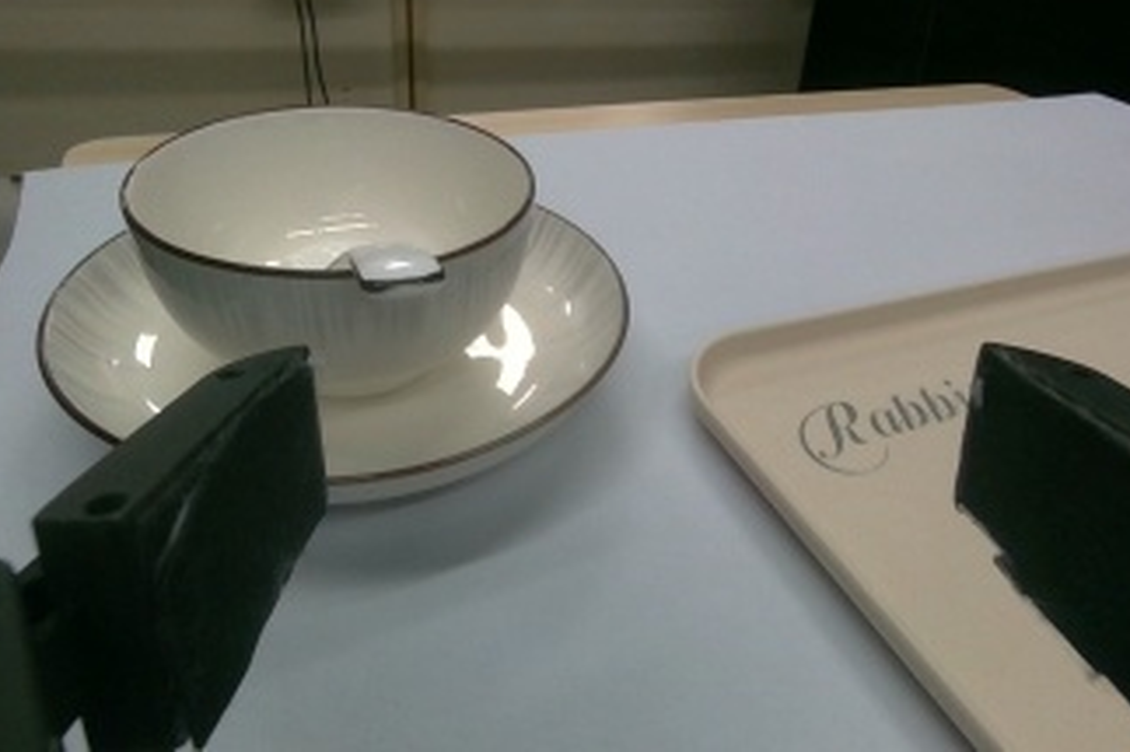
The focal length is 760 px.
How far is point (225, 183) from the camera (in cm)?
24.2
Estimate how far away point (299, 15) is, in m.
1.290
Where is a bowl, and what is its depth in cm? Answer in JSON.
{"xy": [327, 222], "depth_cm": 26.5}
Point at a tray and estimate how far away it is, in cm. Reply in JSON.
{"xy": [830, 393], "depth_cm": 27.1}
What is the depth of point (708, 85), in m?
1.749
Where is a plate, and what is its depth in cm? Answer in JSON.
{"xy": [421, 435], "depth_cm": 23.1}
